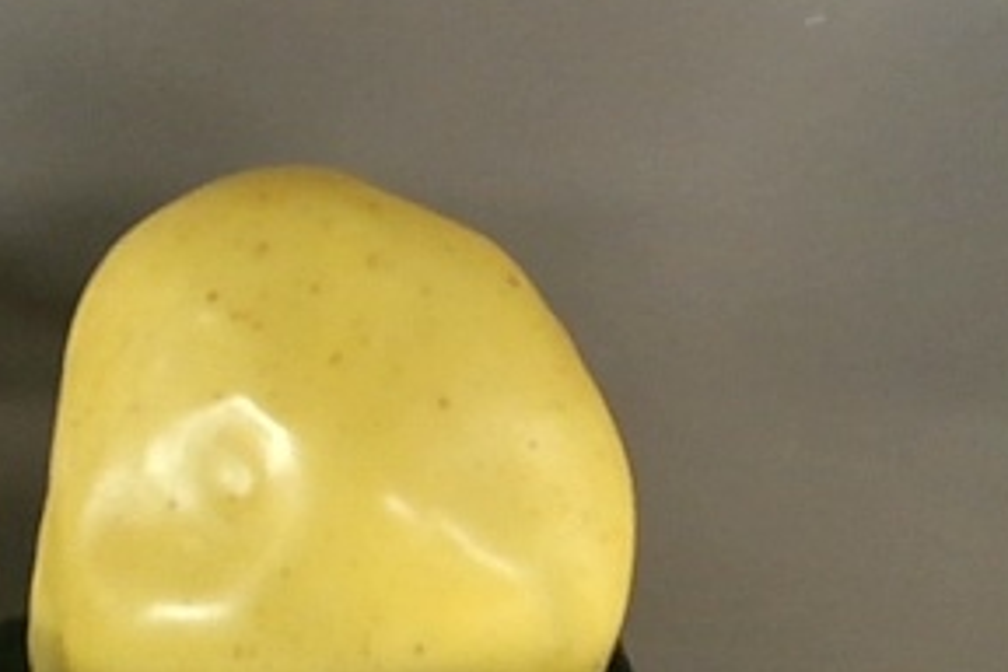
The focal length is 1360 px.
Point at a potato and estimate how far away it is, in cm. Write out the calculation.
Position in the image: (334, 551)
Edge pixels: (44, 531), (622, 613)
Span in the image = √((622 − 44)² + (613 − 531)²) = 584 px
True span ≈ 5.9 cm
Depth = focal length × true span ÷ span in the image = 1360 × 5.9 ÷ 584 = 13.7 cm
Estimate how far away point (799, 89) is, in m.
0.288
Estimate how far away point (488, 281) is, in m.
0.141
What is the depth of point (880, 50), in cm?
28.2
